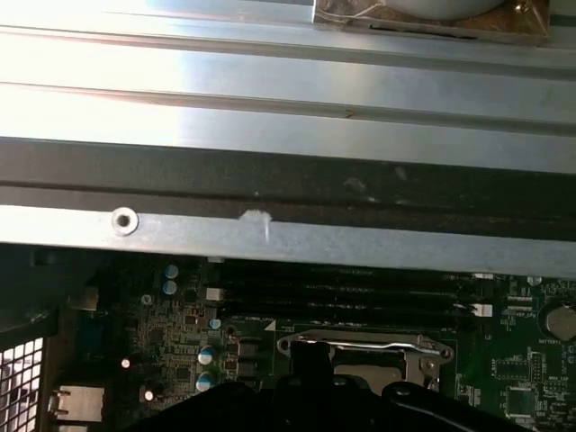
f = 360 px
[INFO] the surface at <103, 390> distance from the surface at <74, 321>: 1.6 inches
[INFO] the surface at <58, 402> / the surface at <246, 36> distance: 9.6 inches
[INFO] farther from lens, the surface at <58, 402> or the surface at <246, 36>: the surface at <246, 36>
